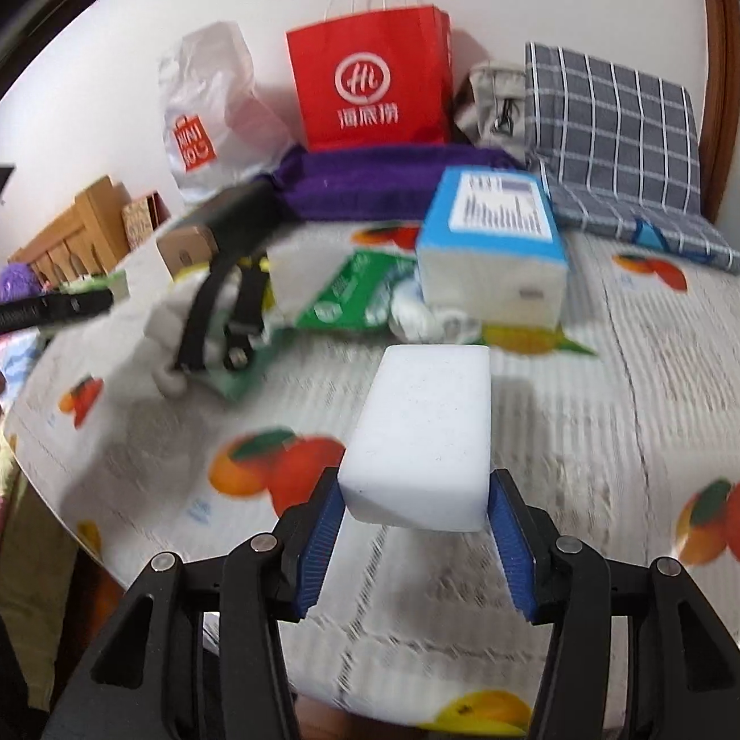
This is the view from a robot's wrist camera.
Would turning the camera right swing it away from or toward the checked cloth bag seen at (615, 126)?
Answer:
toward
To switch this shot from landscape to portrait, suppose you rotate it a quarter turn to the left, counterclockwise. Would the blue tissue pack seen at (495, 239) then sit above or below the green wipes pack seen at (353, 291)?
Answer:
above
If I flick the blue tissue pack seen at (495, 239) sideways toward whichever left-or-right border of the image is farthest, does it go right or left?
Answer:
left
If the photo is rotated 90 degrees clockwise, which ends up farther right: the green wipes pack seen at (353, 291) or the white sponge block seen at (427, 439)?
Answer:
the green wipes pack
